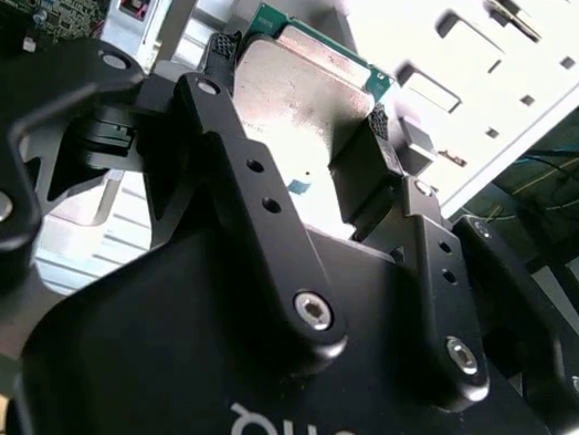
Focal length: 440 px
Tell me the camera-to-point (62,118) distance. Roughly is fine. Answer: roughly 3 inches
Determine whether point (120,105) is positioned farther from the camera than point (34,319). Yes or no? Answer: yes
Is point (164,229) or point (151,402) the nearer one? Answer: point (151,402)
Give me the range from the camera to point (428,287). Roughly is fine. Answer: roughly 4 inches
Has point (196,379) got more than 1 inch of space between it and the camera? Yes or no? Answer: yes
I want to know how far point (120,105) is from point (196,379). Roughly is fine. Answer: roughly 3 inches
